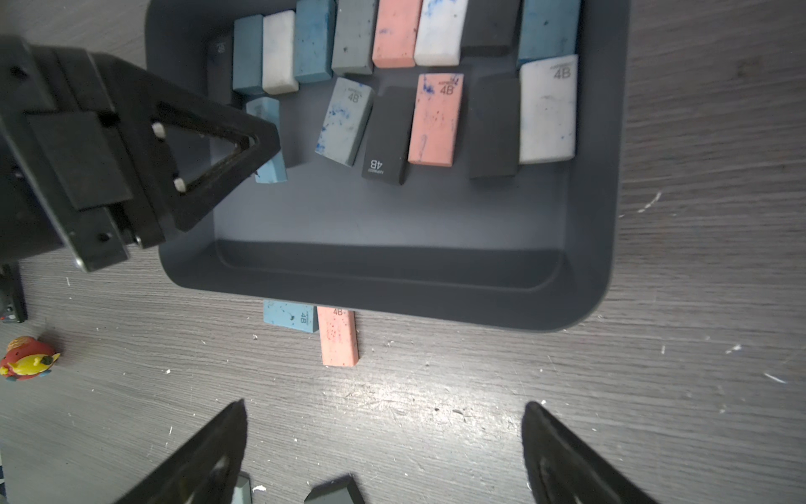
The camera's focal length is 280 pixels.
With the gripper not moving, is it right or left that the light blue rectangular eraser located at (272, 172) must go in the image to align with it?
right

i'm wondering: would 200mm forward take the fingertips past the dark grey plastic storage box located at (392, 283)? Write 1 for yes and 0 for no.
1

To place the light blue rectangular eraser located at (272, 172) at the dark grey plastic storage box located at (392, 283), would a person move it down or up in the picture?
down

